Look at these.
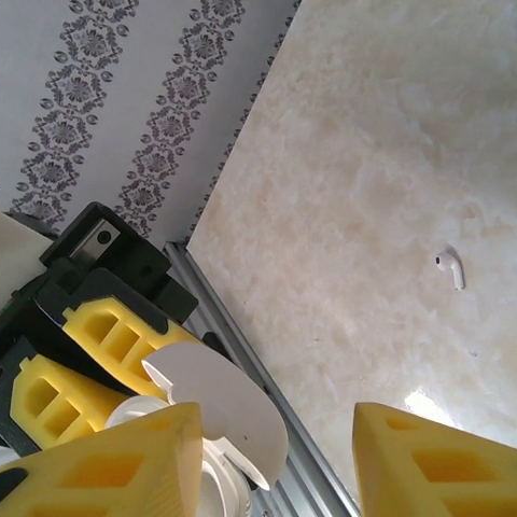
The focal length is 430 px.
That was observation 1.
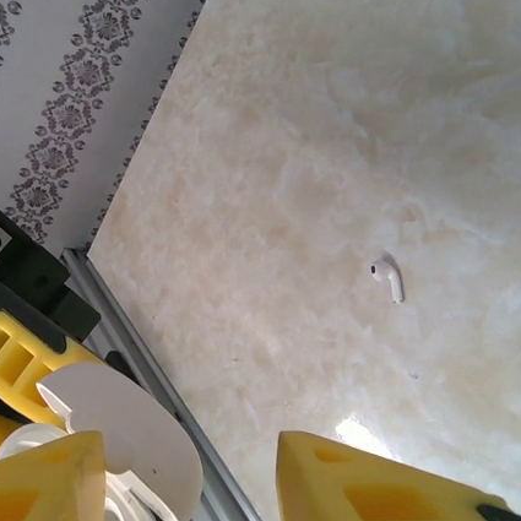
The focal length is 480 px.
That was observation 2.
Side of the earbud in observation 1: right.
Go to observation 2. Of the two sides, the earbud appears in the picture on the right.
